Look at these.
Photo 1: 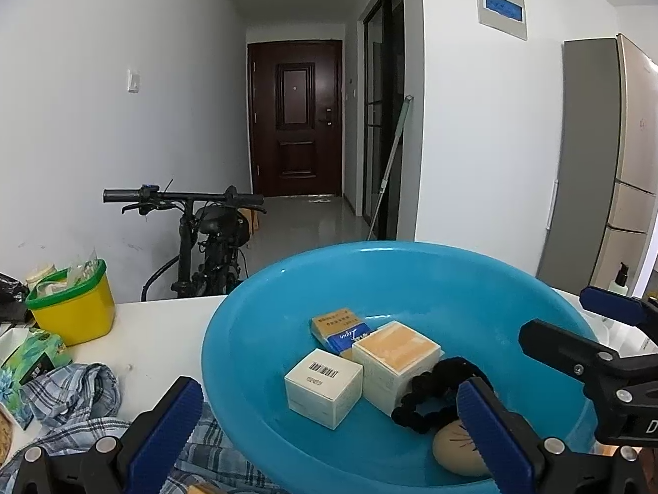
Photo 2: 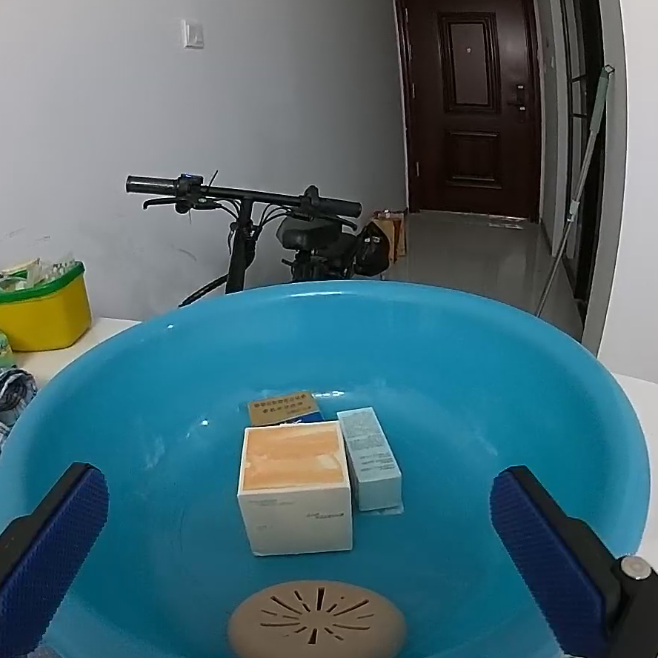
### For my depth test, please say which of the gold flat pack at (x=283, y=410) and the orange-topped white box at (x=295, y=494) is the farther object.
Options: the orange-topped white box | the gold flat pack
the gold flat pack

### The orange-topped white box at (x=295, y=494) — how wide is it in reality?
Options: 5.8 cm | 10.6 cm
5.8 cm

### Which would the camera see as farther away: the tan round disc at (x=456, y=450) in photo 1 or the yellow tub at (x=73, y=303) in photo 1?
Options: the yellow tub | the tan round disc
the yellow tub

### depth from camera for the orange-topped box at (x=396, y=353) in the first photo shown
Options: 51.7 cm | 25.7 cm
25.7 cm

